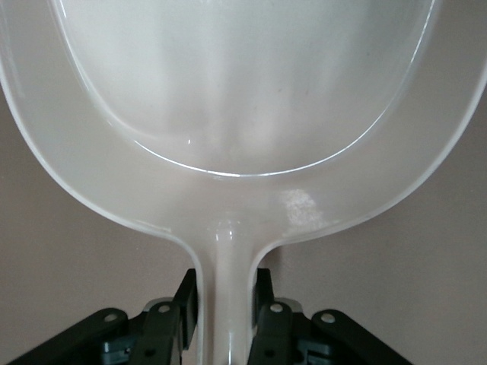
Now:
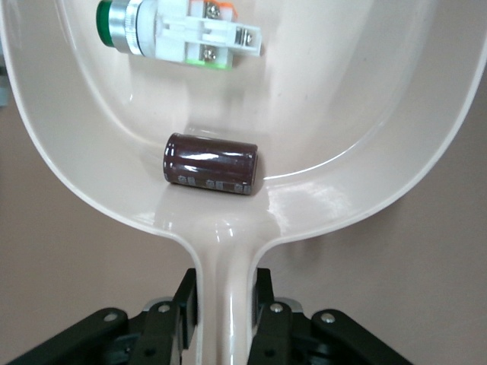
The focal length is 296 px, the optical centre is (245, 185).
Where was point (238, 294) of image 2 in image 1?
moved
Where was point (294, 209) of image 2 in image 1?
moved
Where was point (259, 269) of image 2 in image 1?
on the gripper
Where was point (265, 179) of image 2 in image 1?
moved
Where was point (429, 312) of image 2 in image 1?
[331, 264]
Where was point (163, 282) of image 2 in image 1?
[15, 300]
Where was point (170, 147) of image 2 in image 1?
moved
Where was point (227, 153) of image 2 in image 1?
moved
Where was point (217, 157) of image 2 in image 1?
moved
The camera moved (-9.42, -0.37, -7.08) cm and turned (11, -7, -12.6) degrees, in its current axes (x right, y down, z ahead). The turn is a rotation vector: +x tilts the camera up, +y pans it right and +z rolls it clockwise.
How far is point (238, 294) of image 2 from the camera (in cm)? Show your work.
In image 1: it moved, so can't triangulate
Estimated depth ≈ 13.6 cm
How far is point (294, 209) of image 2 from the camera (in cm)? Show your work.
In image 1: it moved, so can't triangulate
Estimated depth ≈ 15.9 cm
